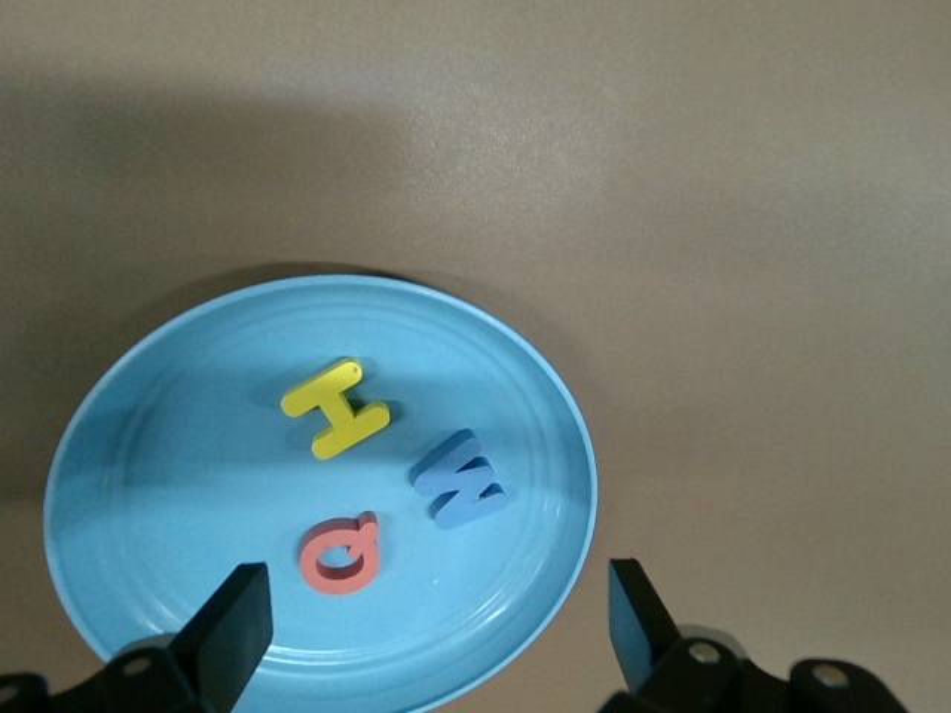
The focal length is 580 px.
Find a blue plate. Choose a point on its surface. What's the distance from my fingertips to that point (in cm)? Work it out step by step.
Where the fingertips would meet: at (441, 568), depth ≈ 16.4 cm
Blue plate: at (183, 479), depth ≈ 21.6 cm
Forward = object depth - fingertip depth = 21.6 - 16.4 = 5.2 cm
Right of the fingertips ≈ -10.1 cm
Down from the fingertips ≈ -1.4 cm
Straight-line distance = √(forward² + right² + down²) = √(5.2² + (-10.1)² + (-1.4)²) = 11.4 cm
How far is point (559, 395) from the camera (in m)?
0.215
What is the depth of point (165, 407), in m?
0.202
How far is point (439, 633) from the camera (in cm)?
26.0
